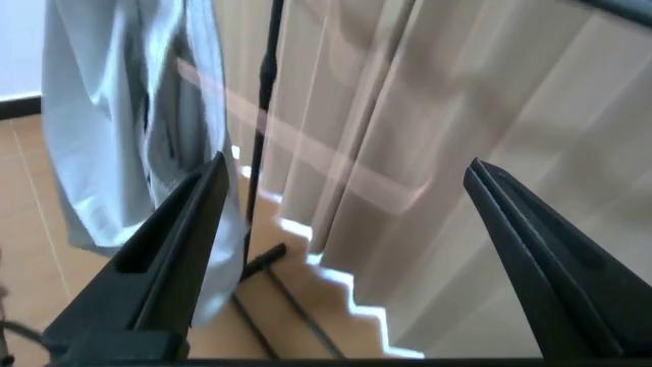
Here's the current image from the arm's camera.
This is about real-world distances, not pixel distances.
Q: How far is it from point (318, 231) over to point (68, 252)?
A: That's roughly 885 millimetres.
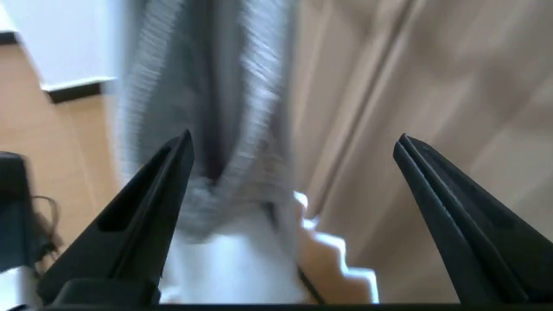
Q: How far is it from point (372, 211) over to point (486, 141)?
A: That's roughly 426 millimetres.
